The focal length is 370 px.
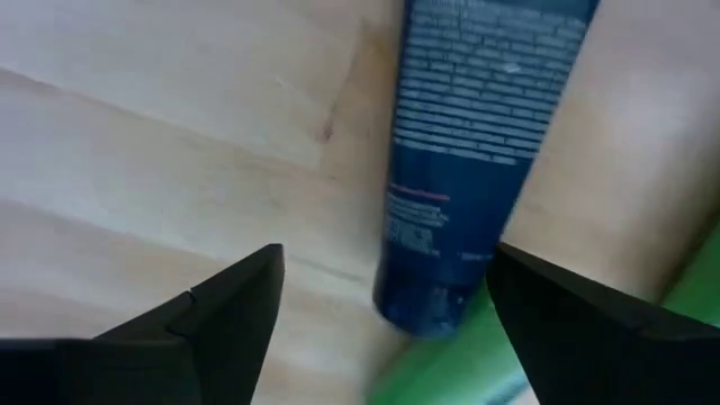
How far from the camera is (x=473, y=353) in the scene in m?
0.11

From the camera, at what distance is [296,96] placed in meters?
0.10

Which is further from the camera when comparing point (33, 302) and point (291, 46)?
point (33, 302)

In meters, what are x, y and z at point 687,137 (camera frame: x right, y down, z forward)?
(0.089, -0.017, 0.098)

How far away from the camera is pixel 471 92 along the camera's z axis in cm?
8.0

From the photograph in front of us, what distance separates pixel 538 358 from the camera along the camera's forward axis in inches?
3.49

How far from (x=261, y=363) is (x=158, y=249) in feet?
0.23

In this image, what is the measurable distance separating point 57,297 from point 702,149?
231 millimetres

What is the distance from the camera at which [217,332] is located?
0.07 meters

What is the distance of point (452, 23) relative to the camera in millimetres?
78

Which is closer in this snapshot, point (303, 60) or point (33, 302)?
point (303, 60)

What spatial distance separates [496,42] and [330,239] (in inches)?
3.03

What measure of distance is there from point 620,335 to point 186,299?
0.08 metres

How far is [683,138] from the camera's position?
0.321 ft

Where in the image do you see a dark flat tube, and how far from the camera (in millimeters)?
(473, 145), 83 millimeters

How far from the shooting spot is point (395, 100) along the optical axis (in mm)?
99

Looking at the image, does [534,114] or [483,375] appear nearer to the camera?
[534,114]

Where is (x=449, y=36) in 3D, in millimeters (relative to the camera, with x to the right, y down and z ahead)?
(20, -35, 78)
